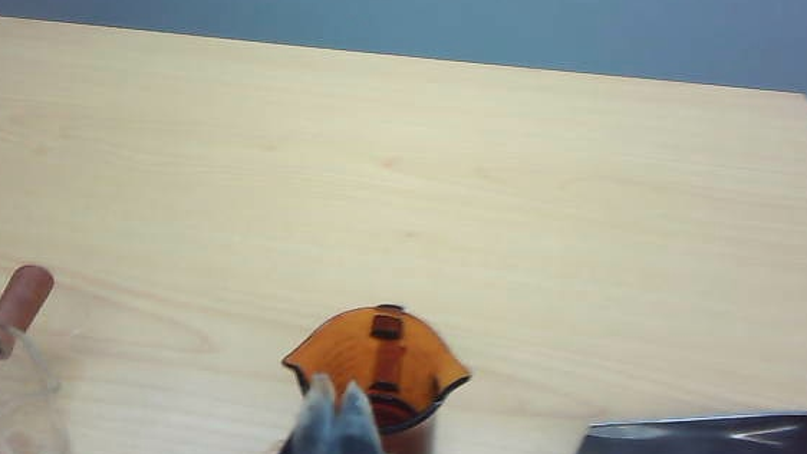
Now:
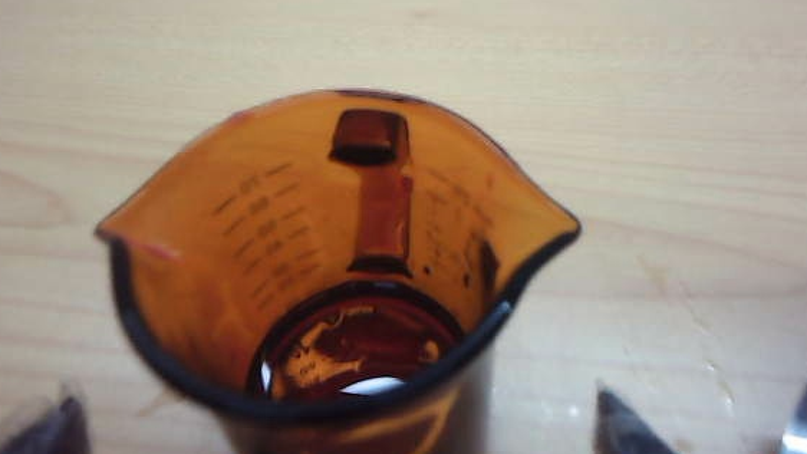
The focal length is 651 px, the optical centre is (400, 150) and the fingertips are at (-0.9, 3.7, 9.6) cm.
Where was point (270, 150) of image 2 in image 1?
[346, 330]
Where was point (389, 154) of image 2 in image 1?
[395, 335]
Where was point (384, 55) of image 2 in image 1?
[385, 261]
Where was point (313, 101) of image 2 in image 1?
[365, 311]
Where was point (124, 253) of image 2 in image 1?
[300, 372]
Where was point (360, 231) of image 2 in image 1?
[377, 370]
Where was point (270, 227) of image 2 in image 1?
[340, 364]
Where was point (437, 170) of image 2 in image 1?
[415, 344]
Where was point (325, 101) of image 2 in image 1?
[369, 311]
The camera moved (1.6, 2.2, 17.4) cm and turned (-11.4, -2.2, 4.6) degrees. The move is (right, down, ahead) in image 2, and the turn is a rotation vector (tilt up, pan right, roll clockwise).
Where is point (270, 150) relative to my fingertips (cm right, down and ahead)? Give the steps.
Match in image 1: (346, 330)
Lens distortion: small
With the camera's turn undone = (346, 330) rotated by (11.4, 2.2, -4.6) degrees = (382, 199)
Shift in x = 382 − 270 = 112 px
Pixels from centre = 382 − 400 = -18 px
Depth = (focal length × move right − pixels from centre × move ahead) / shift = (651 × 1.6 − (-18) × 17.4) / 112 = (1041.6 − (-313.2)) / 112 = 1354.8 / 112 = 12.1 cm
Right of the camera = (x − centre x) × depth / focal length = (270 − 400) × 12.1 / 651 = -2.4 cm
Down from the camera = (y − centre y) × depth / focal length = (150 − 150) × 12.1 / 651 = 0.0 cm
Offset = (right, down, depth) − fingertips = (-2.4, 0.0, 12.1) − (-0.9, 3.7, 9.6) = (-1.5, -3.7, 2.5) cm
Is that point where the fingertips would close? no
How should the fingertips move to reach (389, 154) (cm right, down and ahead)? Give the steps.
Match in image 1: (395, 335)
Lens distortion: small
With the camera's turn undone = (395, 335) rotated by (11.4, 2.2, -4.6) degrees = (429, 200)
Shift in y = 200 − 154 = 46 px
Pixels from centre = 200 − 150 = 50 px
Depth = (focal length × move down − pixels from centre × move ahead) / shift = (651 × 2.2 − 50 × 17.4) / 46 = (1432.2 − 870) / 46 = 562.2 / 46 = 12.2 cm
Right of the camera = (x − centre x) × depth / focal length = (389 − 400) × 12.2 / 651 = -0.2 cm
Down from the camera = (y − centre y) × depth / focal length = (154 − 150) × 12.2 / 651 = 0.1 cm
Offset = (right, down, depth) − fingertips = (-0.2, 0.1, 12.2) − (-0.9, 3.7, 9.6) = (0.7, -3.6, 2.6) cm
Is that point where the fingertips would close? no
